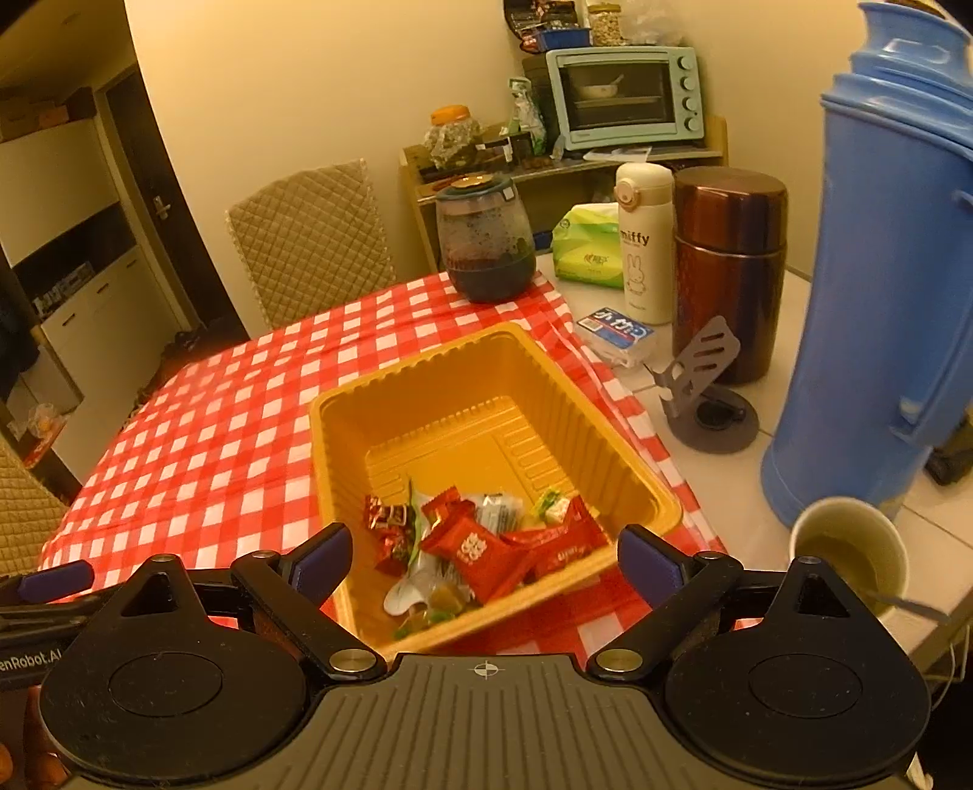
[request] To drag the white bottle at (645, 243) away from the dark jar, should I pull it leftward in the picture?
A. yes
B. no
[reply] B
[request] Someone says the filled cup is nearer to the camera than the tissue pack. Are they right?
A. no
B. yes
[reply] B
[request] Going left to right through the image, is the dark jar the first of the filled cup and the dark jar you would count?
A. no
B. yes
[reply] B
[request] If the picture were rotated 270 degrees clockwise, would the white bottle at (645, 243) appear below or above the filled cup?
A. below
B. above
[reply] A
[request] Once the picture is rotated 180 degrees, which would have the larger top-origin y pixel value, the tissue pack or the filled cup?
A. the tissue pack
B. the filled cup
[reply] A
[request] Is it true that the white bottle at (645, 243) is closer to the camera than the filled cup?
A. yes
B. no
[reply] B
